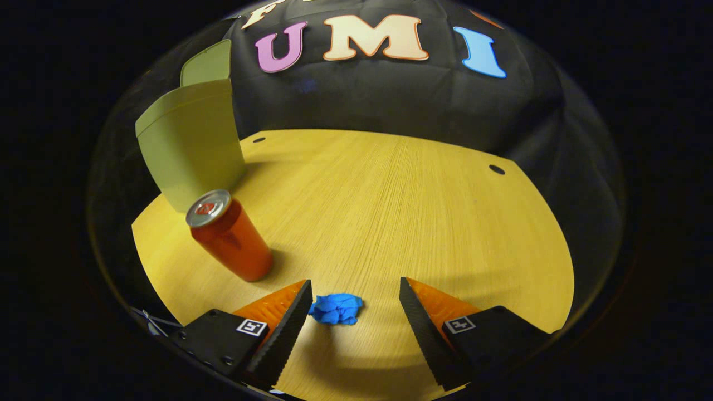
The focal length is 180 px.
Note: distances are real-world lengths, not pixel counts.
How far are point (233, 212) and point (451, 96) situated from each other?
0.677 m

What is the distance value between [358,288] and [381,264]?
47mm

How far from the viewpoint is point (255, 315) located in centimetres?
7.6

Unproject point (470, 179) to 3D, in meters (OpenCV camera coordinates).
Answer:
(0.281, -0.076, 0.373)

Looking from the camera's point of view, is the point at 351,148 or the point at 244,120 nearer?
the point at 351,148

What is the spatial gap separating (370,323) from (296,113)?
82.5 centimetres

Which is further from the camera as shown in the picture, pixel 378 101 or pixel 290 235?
pixel 378 101

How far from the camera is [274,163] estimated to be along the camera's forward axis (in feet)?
1.469

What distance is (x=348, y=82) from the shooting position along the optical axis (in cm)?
49.9

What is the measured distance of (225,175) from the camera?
32.4 centimetres

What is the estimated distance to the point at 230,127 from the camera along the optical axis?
0.986ft

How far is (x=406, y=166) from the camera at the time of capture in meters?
0.416

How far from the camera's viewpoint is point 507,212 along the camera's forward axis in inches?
10.93

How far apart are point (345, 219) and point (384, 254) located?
0.092 m

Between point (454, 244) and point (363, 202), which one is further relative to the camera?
point (363, 202)

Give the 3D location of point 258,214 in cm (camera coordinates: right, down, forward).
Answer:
(-18.4, 1.9, 29.3)

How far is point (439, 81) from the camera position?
1.322 feet

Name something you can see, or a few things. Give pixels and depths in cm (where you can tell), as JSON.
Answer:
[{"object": "red pop can", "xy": [229, 236], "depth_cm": 13.8}, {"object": "wooden table", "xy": [418, 222], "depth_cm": 27.1}, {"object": "pale green bin", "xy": [189, 145]}, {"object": "blue crumpled paper", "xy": [335, 308], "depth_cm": 15.4}]
